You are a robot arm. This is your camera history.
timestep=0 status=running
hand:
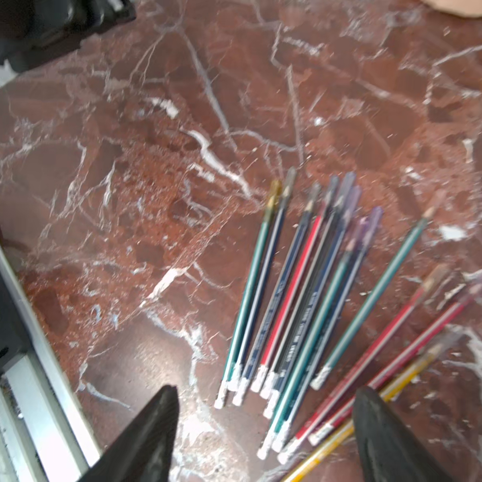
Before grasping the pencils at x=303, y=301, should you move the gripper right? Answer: yes
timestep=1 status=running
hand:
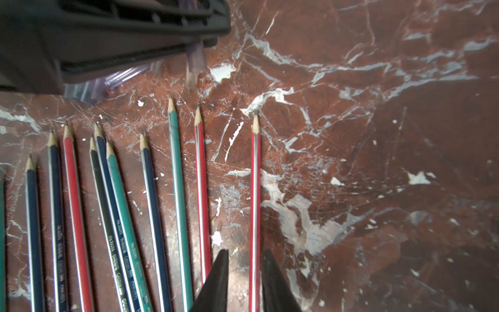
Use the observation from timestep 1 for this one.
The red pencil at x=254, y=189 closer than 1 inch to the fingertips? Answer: no
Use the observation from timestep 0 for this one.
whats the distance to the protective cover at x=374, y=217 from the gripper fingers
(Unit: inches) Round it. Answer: 8 inches in a straight line.
